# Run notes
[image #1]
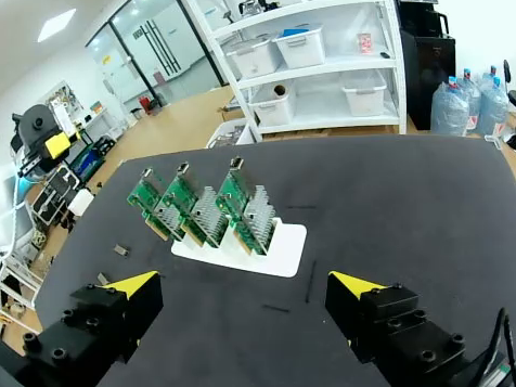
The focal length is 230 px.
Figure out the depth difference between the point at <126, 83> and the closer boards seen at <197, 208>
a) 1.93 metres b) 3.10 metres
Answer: b)
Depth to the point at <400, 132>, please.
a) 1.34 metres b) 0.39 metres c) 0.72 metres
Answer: a)
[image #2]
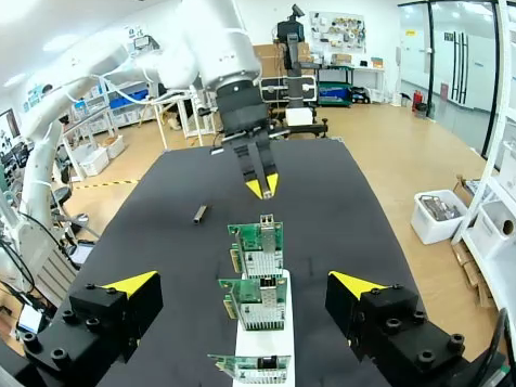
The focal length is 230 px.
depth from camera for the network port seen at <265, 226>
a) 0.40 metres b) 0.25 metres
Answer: b)
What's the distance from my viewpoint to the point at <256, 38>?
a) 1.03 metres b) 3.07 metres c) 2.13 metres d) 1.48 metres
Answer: b)
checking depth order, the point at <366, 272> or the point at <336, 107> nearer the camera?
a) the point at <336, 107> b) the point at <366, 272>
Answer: b)
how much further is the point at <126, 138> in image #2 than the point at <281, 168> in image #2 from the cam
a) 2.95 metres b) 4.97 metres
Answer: a)
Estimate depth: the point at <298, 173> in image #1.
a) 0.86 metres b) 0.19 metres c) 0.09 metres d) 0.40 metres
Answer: d)
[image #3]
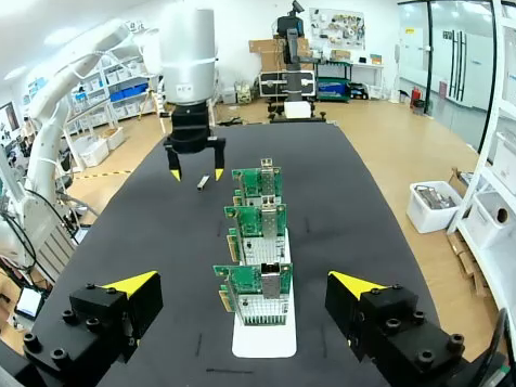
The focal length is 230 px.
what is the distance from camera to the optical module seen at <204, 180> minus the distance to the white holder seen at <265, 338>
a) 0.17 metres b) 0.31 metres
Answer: b)
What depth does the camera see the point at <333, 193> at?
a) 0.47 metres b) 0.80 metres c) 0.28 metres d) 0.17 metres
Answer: a)
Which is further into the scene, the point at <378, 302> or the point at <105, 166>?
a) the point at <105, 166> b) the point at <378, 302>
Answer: a)
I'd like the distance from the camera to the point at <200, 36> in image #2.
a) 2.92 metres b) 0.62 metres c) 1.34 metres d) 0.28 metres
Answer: d)
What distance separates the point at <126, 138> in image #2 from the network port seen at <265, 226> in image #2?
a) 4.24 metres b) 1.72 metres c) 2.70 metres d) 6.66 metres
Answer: a)
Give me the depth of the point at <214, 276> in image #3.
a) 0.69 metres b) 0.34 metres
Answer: b)
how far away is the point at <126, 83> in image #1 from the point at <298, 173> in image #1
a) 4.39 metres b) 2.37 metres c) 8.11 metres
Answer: a)
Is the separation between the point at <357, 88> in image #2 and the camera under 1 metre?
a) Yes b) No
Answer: b)
